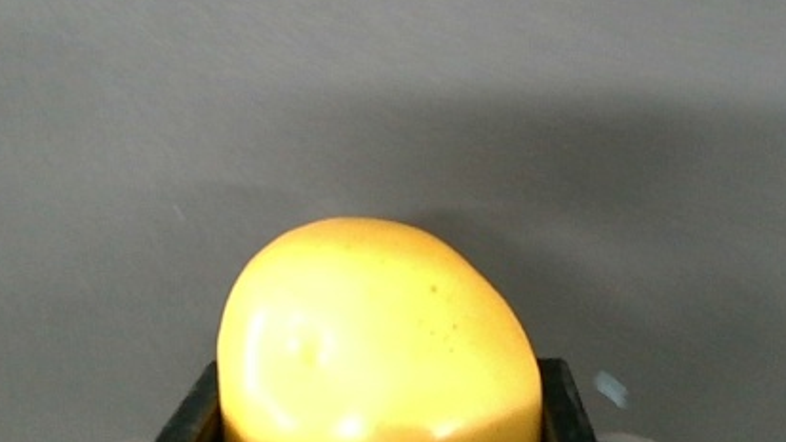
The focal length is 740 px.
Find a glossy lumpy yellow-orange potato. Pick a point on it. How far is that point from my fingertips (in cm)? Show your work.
Where the fingertips would meet: pixel (389, 426), depth ≈ 16.4 cm
Glossy lumpy yellow-orange potato: pixel (381, 378), depth ≈ 11.8 cm
Forward = object depth - fingertip depth = 11.8 - 16.4 = -4.6 cm
Right of the fingertips ≈ 0.2 cm
Down from the fingertips ≈ -2.5 cm
Total distance = √(forward² + right² + down²) = √((-4.6)² + 0.2² + (-2.5)²) = 5.2 cm
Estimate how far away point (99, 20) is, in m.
0.184
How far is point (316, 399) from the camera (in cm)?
11.8
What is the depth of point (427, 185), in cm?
18.8
